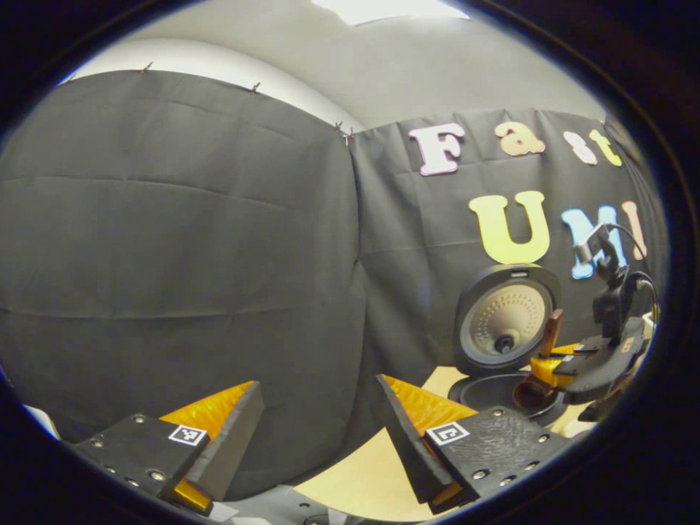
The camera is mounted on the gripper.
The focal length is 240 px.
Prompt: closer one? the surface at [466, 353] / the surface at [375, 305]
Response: the surface at [466, 353]

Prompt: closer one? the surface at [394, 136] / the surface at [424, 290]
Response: the surface at [424, 290]

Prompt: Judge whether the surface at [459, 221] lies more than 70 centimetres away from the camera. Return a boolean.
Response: true

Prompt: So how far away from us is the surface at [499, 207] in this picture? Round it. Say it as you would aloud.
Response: eighty-two centimetres

